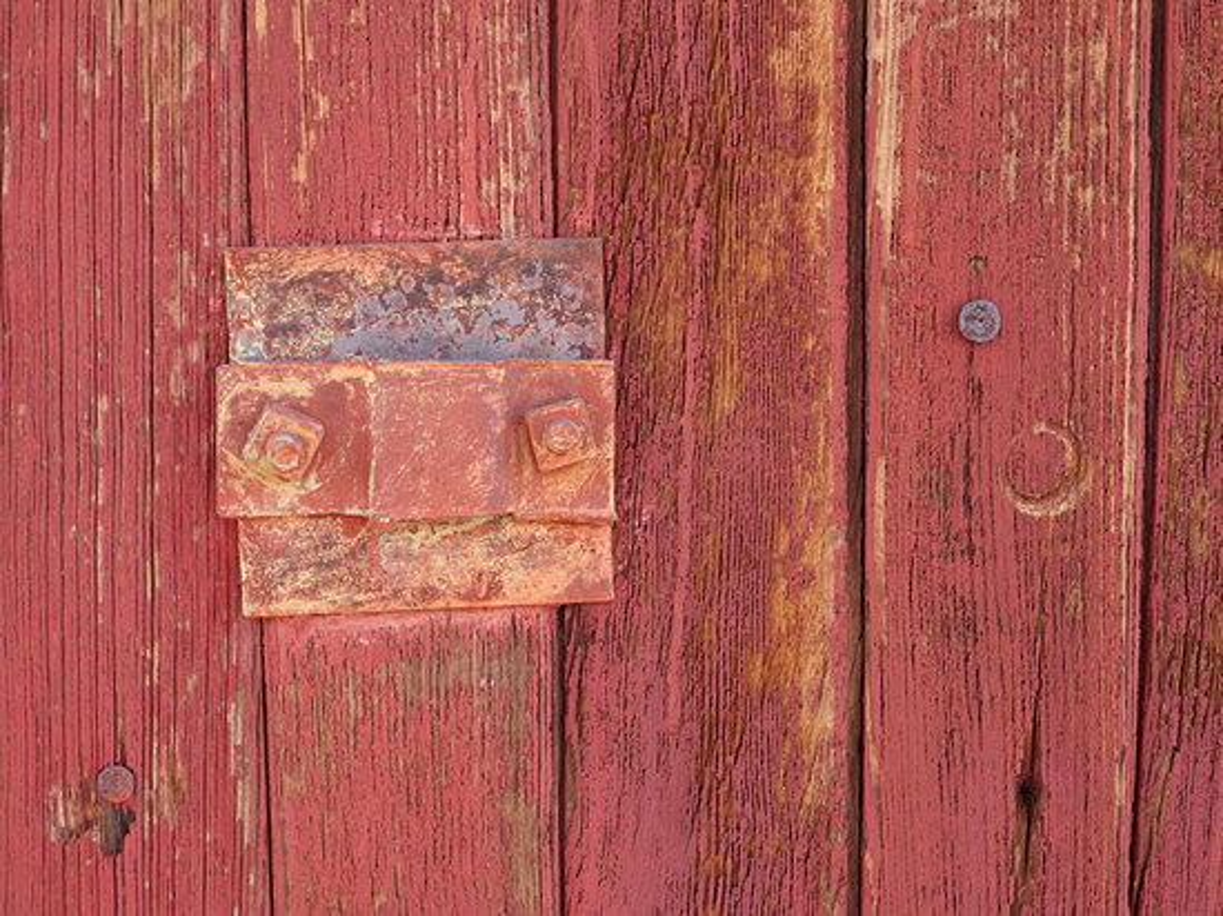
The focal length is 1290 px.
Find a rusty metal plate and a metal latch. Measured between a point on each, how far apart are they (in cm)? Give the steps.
Rusty metal plate: pixel (414, 441), depth ≈ 32.8 cm
Metal latch: pixel (419, 427), depth ≈ 32.7 cm
Offset across the image ≈ 0.4 cm
Depth offset = 32.8 - 32.7 = 0.1 cm
Total distance = √(offset across the image² + depth offset²) = √(0.4² + 0.1²) = 0.4 cm
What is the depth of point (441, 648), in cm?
35.5
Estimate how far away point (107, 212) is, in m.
0.345
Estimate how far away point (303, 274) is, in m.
0.341
